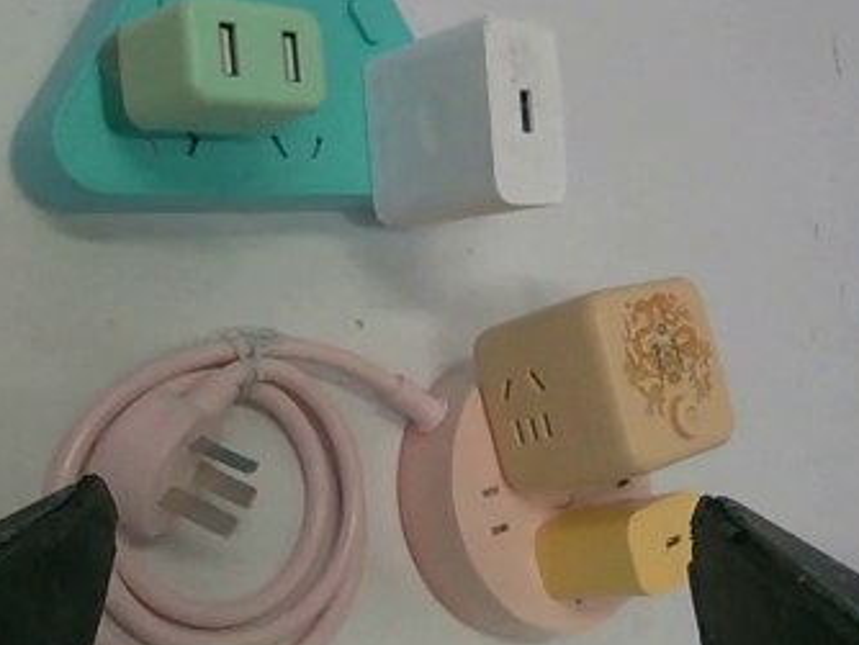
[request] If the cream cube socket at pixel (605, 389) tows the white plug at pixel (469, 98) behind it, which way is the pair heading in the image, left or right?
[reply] right
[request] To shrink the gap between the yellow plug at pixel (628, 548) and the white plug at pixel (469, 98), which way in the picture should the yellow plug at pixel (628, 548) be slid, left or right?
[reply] left
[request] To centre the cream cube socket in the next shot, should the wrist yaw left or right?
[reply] right
